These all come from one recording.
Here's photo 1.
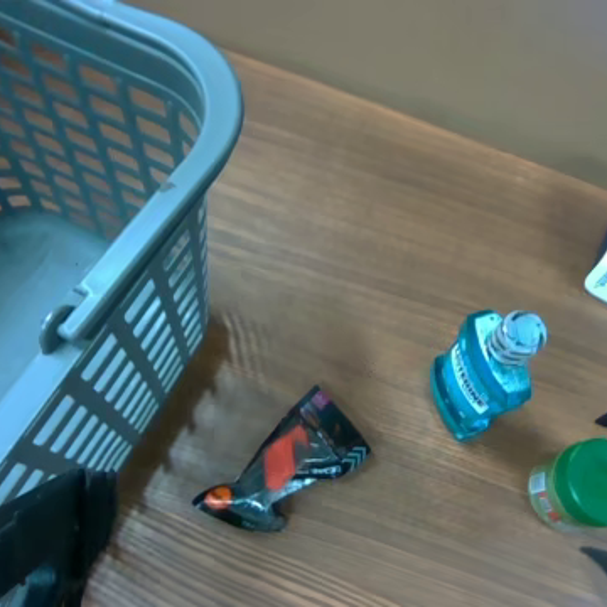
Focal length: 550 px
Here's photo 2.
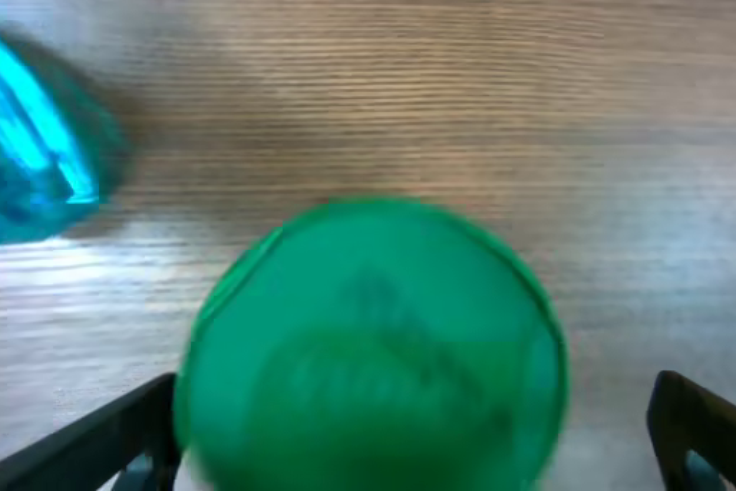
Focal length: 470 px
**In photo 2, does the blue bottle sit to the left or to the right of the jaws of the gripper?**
Left.

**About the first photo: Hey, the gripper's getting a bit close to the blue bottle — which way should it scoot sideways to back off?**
Left.

